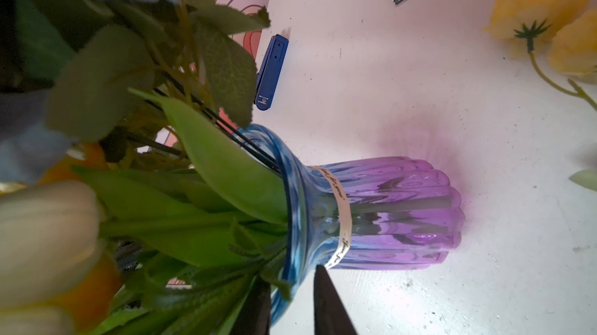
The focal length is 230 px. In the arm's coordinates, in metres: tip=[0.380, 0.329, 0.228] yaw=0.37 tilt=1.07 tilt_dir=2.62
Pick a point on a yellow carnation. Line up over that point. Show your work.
Yellow carnation: pixel (551, 0)
Spot straight below the gripper: (451, 247)
Gap right in the image ≈ 0.099 m
Gap up in the image ≈ 0.173 m
Image right, in the arm's axes = (cos(yaw), sin(yaw)) = (cos(0.37), sin(0.37)) = (0.932, 0.362)
Image up, in the arm's axes = (-sin(yaw), cos(yaw)) = (-0.362, 0.932)
Move = gap right × image right + gap up × image up = 0.099 × (0.932, 0.362) + 0.173 × (-0.362, 0.932) = (0.030, 0.197) m
New position = tip + move = (0.380, 0.329) + (0.030, 0.197) = (0.410, 0.526) m
Length of the move = √(0.030² + 0.197²) = 0.199 m
Lined up before moving (within 0.02 m)? 0.199 ≥ 0.02, so no
